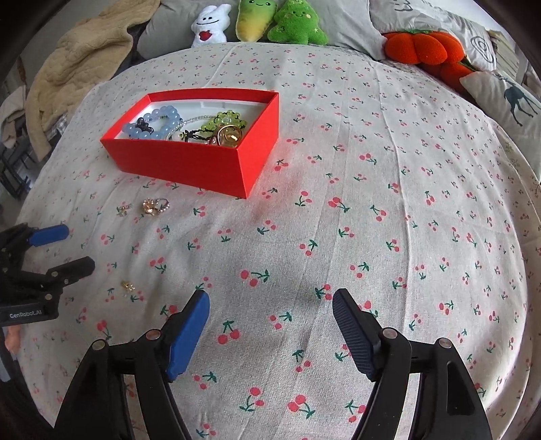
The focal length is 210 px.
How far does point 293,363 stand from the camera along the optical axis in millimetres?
108

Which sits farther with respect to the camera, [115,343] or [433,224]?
[433,224]

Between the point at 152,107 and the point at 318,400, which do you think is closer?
the point at 318,400

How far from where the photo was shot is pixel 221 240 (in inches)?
5.88

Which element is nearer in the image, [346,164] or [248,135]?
[248,135]

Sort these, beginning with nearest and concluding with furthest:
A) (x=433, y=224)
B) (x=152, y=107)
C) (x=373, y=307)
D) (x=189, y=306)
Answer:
(x=189, y=306) < (x=373, y=307) < (x=433, y=224) < (x=152, y=107)

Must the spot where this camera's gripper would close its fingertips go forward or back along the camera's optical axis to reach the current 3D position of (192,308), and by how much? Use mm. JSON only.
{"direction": "back", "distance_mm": 38}

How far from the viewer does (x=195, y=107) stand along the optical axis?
18.3 centimetres

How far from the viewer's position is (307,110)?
0.702 ft

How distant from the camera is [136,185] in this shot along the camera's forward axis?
18.4 centimetres

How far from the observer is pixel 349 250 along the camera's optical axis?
142mm

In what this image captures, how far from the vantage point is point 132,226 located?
6.37 inches

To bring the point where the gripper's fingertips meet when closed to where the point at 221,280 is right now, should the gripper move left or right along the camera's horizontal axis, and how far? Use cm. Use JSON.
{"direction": "left", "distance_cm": 3.5}

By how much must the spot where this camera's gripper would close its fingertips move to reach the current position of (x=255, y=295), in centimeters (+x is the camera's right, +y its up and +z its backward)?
(-1.1, -0.1, -0.1)

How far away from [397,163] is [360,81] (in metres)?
0.201

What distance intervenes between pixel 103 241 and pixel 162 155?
0.102 meters

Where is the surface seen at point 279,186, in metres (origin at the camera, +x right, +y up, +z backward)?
(0.006, 0.044, -0.174)

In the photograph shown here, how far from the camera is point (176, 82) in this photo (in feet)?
0.951

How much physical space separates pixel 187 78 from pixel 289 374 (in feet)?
1.521

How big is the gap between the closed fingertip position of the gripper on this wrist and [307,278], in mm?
25

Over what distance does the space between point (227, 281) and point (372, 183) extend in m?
0.151

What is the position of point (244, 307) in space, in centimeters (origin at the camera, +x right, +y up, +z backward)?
(-1.7, -4.4, -12.8)

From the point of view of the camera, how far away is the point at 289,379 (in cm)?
10.3

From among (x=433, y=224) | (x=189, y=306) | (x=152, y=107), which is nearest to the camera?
(x=189, y=306)

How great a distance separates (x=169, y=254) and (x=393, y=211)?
187 mm

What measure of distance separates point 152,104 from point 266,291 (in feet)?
0.850

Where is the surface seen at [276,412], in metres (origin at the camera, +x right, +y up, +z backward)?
(0.003, -0.101, -0.090)
